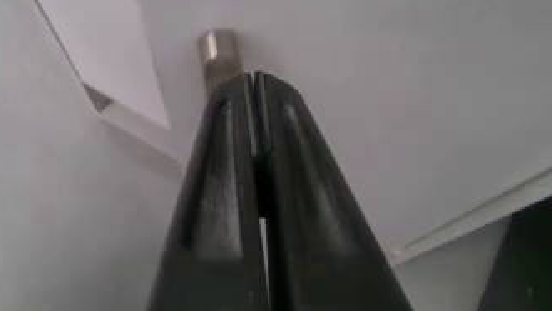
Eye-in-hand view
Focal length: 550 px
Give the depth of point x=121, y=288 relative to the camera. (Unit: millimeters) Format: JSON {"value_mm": 958}
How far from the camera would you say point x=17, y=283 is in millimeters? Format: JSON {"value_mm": 961}
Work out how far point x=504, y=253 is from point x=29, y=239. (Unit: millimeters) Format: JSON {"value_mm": 848}
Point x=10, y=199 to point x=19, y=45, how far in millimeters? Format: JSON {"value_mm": 334}
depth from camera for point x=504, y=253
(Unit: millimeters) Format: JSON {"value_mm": 1007}
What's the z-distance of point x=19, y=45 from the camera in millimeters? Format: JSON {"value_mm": 1085}
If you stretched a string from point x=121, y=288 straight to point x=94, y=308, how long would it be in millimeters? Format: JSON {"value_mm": 59}
